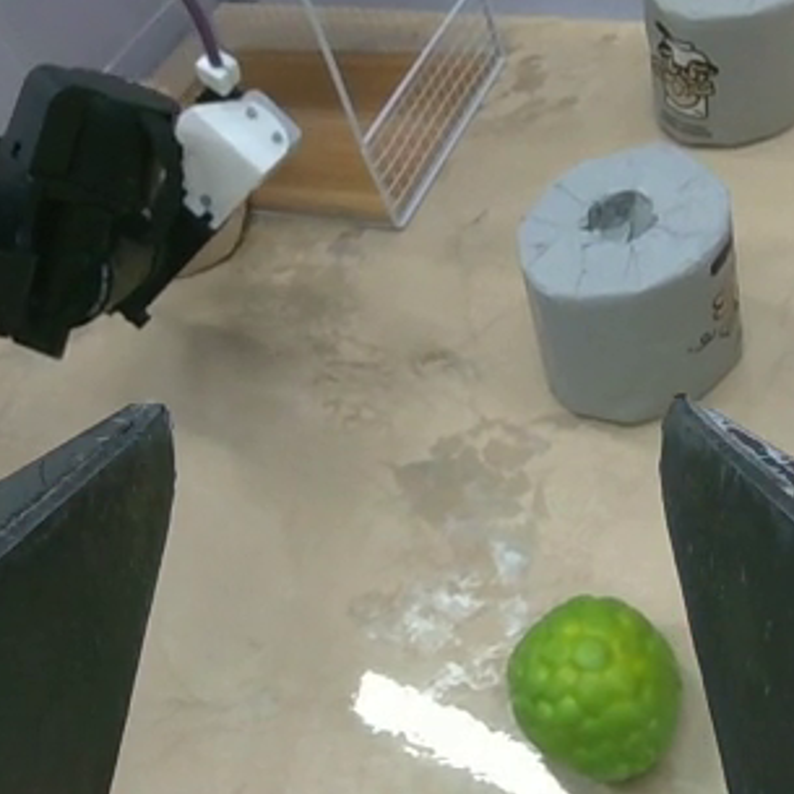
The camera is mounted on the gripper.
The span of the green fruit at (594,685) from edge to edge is 2.8 inches.
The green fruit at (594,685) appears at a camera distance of 16.3 inches.
